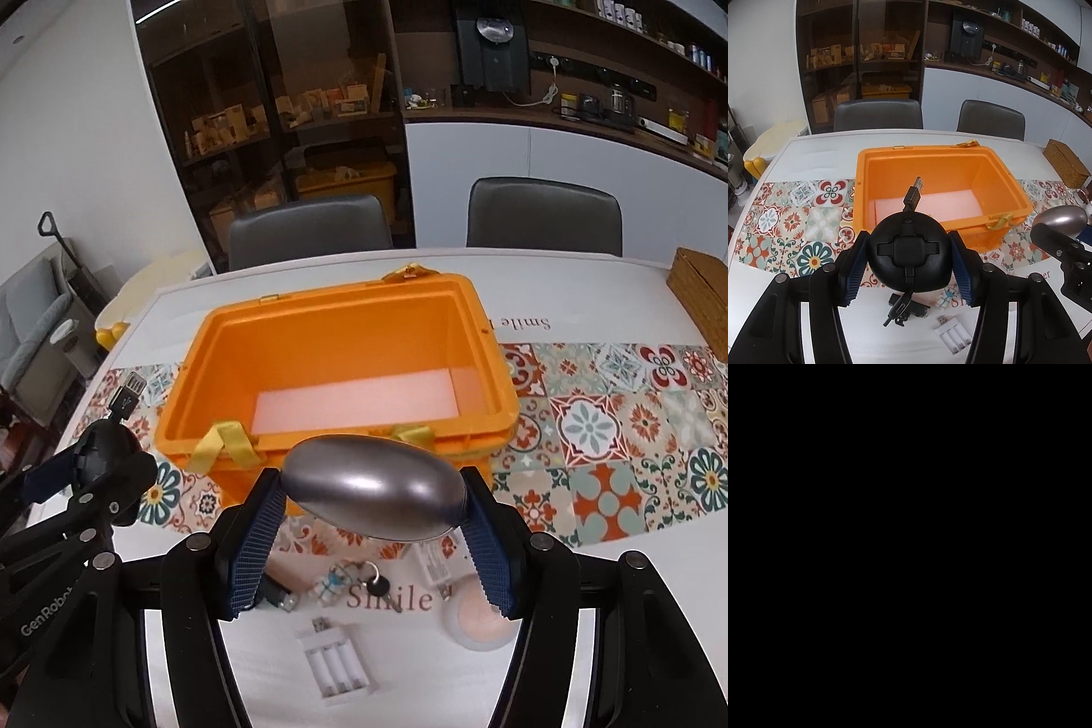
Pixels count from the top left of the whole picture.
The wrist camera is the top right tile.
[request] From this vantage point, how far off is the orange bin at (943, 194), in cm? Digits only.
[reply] 43.4
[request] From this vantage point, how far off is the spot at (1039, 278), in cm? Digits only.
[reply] 5.8
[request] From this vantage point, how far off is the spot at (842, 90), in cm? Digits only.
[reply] 113.3
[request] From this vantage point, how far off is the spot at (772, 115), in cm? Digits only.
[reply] 125.9
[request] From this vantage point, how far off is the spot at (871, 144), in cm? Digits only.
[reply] 61.1
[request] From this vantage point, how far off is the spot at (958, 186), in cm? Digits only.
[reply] 42.9
